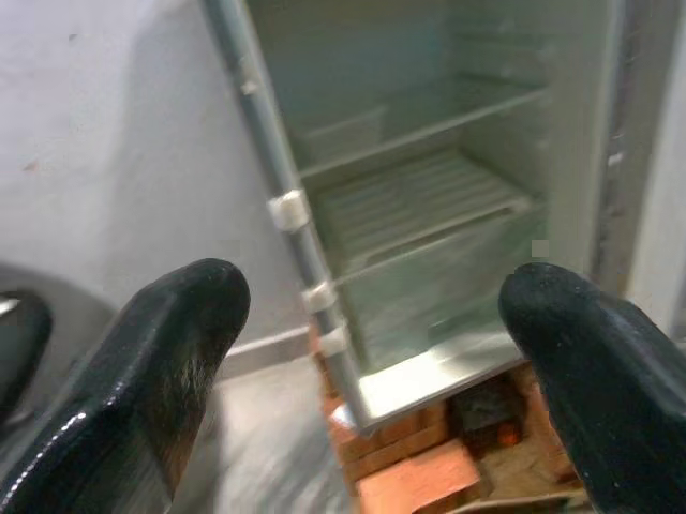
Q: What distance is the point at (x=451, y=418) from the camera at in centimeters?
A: around 85.8 cm
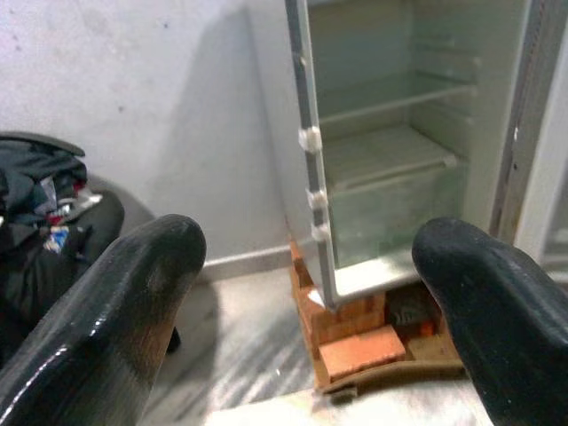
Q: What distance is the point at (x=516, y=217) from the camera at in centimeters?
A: around 76.7 cm
